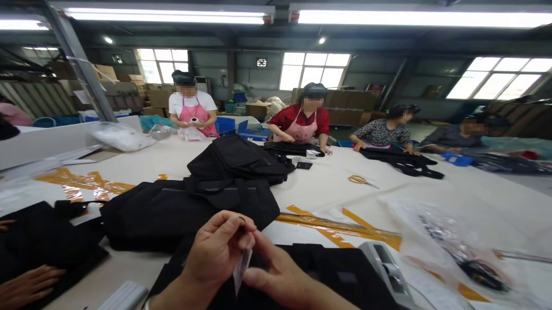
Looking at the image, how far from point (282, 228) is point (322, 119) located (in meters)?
1.245

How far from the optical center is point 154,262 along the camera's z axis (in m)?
0.437

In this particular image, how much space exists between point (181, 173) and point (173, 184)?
351 millimetres

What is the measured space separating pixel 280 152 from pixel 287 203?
632 millimetres

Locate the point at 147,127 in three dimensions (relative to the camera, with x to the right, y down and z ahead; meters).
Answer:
(-2.641, -0.745, 3.063)

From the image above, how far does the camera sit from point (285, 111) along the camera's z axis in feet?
4.846

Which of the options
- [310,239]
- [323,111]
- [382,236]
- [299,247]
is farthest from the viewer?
[323,111]

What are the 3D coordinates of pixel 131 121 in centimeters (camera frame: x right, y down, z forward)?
(-137.9, -43.1, 141.1)

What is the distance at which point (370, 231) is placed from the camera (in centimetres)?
74.3

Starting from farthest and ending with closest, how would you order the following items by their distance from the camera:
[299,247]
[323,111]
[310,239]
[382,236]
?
1. [323,111]
2. [382,236]
3. [310,239]
4. [299,247]

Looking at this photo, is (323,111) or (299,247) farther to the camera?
(323,111)

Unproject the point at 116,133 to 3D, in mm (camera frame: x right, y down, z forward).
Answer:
(-1344, -242, 1234)

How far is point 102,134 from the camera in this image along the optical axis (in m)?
1.222

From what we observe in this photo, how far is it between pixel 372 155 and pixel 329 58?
804.5 centimetres

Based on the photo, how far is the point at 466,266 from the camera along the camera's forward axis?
0.657 meters

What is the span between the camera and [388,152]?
1777 mm

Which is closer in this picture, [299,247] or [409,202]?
[299,247]

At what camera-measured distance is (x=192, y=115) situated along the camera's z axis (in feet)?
5.113

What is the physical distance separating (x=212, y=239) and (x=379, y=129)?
2.250m

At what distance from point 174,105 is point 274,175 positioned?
144.3cm

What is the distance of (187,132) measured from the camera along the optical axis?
1.562m

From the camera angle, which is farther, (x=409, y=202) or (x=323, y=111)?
(x=323, y=111)

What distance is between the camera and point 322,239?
0.648 meters
